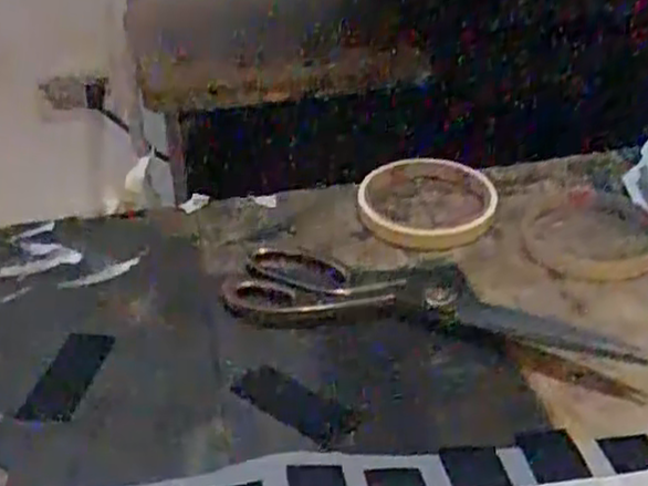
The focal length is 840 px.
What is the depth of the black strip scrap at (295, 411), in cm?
41.5
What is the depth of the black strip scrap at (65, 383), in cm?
44.0
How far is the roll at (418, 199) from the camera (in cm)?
54.8
